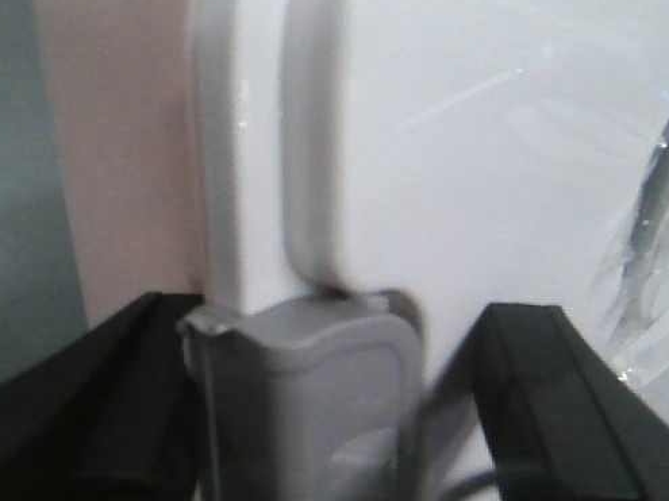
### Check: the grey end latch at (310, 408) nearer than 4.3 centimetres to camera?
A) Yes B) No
B

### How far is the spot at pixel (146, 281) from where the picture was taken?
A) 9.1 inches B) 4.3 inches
B

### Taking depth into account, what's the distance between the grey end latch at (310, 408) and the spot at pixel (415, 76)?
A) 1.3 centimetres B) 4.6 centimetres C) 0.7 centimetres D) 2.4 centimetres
B

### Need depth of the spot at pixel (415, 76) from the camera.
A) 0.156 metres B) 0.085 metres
B

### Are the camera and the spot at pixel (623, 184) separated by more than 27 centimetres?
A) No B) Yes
A

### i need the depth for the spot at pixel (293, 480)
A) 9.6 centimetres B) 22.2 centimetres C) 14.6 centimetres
A

